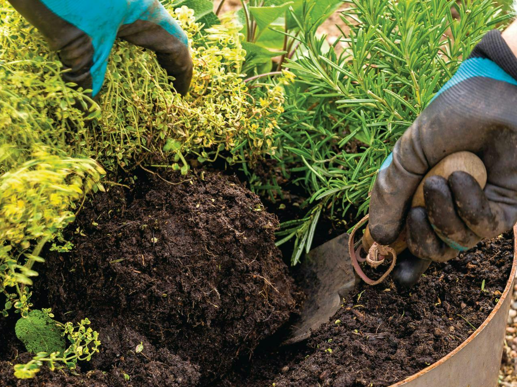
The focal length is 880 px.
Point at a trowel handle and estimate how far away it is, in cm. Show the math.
Location: (444, 172)
Edges: (365, 250), (476, 155)
Size in pixels = √((476 − 365)² + (250 − 155)²) = 146 px
Physical size ≈ 10.4 cm
Distance = focal length × physical size / size in pixels = 880 × 10.4 / 146 = 62.7 cm
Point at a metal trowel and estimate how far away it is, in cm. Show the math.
Location: (341, 267)
Edges: (285, 342), (472, 153)
Size in pixels = √((472 − 285)² + (342 − 153)²) = 266 px
Physical size ≈ 24.3 cm
Distance = focal length × physical size / size in pixels = 880 × 24.3 / 266 = 80.4 cm
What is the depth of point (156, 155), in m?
0.75
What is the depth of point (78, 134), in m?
0.68
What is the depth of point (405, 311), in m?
0.73
